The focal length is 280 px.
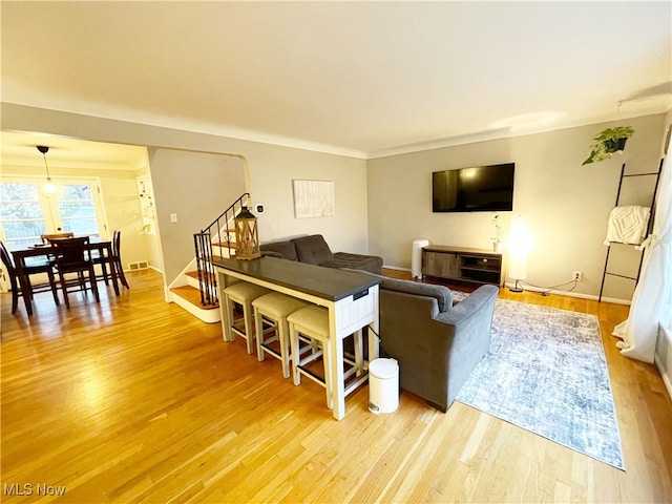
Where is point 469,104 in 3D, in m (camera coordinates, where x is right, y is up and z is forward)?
(1.43, 1.57, 2.93)

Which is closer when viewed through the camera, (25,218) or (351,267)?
(351,267)

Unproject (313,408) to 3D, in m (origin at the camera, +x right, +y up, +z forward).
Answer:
(-0.16, -1.13, 1.99)

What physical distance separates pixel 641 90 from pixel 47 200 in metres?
9.09

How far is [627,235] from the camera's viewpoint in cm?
313

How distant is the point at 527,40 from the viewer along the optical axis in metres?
1.75

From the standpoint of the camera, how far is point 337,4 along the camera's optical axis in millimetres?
1386

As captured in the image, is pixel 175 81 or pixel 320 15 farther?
pixel 175 81

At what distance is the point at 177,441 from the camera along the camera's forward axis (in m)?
1.74

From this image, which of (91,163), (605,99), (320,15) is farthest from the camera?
(91,163)

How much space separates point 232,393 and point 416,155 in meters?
4.73

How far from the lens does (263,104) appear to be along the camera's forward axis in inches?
108

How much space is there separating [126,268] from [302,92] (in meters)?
6.28

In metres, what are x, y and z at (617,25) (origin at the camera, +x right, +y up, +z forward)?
(1.67, 1.34, 1.63)

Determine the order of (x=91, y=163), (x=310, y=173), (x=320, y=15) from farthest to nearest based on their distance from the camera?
(x=91, y=163) > (x=310, y=173) > (x=320, y=15)

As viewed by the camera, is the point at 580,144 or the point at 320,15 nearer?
the point at 320,15

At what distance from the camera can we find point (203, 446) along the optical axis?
1.70 metres

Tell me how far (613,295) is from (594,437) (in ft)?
9.85

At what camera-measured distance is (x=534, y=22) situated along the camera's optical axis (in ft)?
5.18

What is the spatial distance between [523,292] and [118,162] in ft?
26.9

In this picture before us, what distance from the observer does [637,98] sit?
2.79 meters

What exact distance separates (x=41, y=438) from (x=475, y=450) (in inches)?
107

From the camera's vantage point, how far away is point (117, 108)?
2686mm
